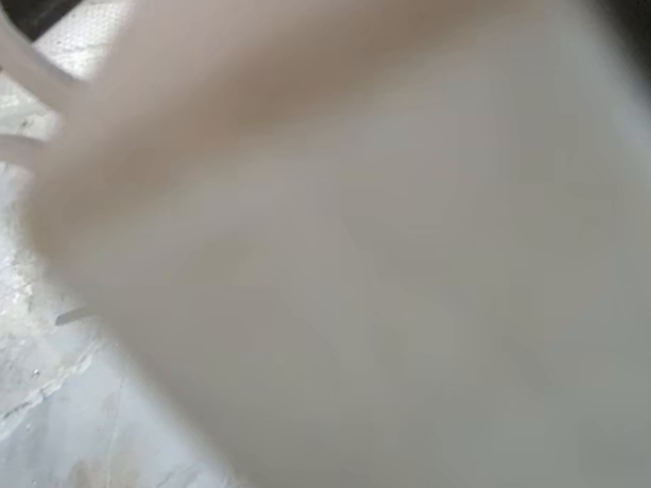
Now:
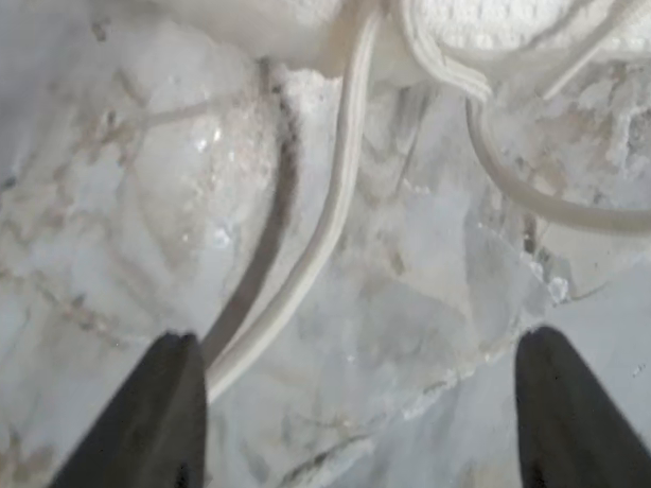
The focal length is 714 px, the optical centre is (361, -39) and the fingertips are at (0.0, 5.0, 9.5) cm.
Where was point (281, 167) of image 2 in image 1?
out of view
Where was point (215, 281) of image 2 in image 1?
out of view
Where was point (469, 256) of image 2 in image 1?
[26, 288]
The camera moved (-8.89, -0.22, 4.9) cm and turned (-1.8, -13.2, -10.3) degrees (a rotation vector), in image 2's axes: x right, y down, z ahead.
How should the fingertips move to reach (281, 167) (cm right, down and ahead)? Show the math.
Match in image 1: out of view, so can't triangulate
Estimated depth ≈ 15.0 cm
Right of the camera ≈ -1.7 cm
Down from the camera ≈ 4.0 cm
Offset = (right, down, depth) - fingertips = (-1.7, 4.0, 15.0) - (0.0, 5.0, 9.5) = (-1.7, -1.0, 5.5) cm
If I closed now, would that point be between the fingertips? no
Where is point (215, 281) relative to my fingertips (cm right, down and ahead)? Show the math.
Match in image 1: out of view, so can't triangulate
Estimated depth ≈ 14.7 cm
Right of the camera ≈ -3.0 cm
Down from the camera ≈ 6.1 cm
Offset = (right, down, depth) - fingertips = (-3.0, 6.1, 14.7) - (0.0, 5.0, 9.5) = (-3.0, 1.1, 5.2) cm
If I closed now, would that point be between the fingertips? no
